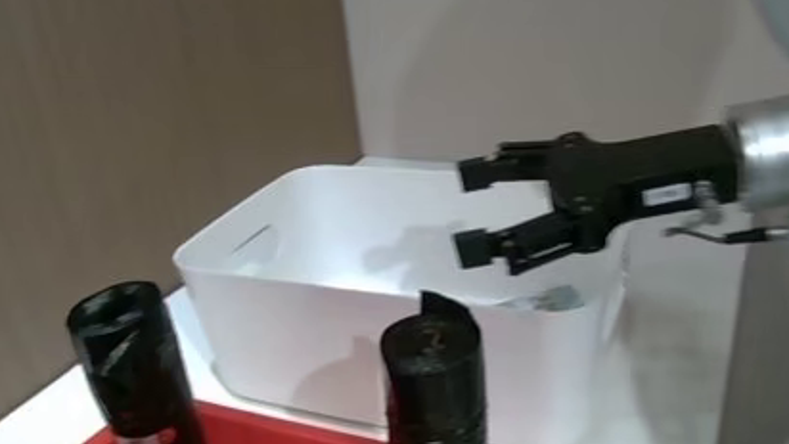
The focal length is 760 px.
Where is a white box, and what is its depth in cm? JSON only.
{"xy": [320, 259], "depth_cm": 68.6}
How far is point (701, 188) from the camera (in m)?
0.375
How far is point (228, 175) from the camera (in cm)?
78.2
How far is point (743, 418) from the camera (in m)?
1.007
